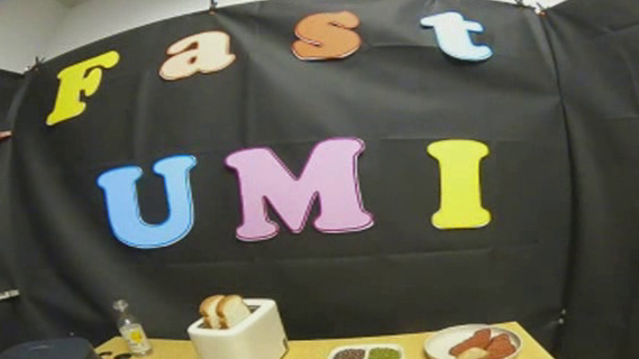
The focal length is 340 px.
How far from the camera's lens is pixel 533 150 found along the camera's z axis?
2.522 feet

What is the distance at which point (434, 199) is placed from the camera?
2.590 ft

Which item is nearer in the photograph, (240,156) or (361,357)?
(361,357)

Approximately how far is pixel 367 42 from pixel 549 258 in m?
0.831

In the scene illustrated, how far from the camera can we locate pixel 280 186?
2.739 feet

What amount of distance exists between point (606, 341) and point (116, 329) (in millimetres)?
1551

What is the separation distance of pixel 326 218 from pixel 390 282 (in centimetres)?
23.9

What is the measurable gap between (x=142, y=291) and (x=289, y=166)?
0.643 meters

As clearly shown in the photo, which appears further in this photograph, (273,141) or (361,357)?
(273,141)

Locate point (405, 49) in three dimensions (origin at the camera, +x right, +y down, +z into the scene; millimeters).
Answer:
(201, -409, 817)

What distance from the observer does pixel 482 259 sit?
76.6 centimetres

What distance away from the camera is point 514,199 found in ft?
2.516

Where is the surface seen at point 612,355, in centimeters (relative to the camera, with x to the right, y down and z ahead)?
(82.2, 50.0, 54.9)

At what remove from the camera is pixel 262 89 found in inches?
33.65

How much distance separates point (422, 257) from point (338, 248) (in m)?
0.208

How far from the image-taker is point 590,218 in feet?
2.293

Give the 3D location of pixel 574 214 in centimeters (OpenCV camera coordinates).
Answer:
(69.8, 6.4, 74.7)

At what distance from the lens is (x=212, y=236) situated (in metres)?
0.865

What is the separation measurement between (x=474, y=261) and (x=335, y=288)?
363 mm

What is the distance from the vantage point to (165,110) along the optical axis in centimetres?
90.1

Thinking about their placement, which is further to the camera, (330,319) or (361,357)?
(330,319)
